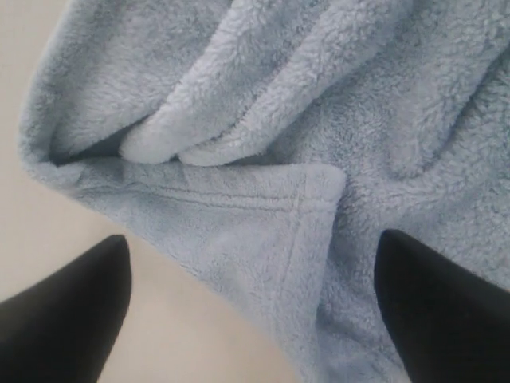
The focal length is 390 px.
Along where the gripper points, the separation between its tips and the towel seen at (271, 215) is 0.082 meters.
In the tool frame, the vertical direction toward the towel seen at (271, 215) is down.
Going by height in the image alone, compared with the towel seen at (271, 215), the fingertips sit lower.
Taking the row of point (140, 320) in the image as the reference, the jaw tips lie above it.
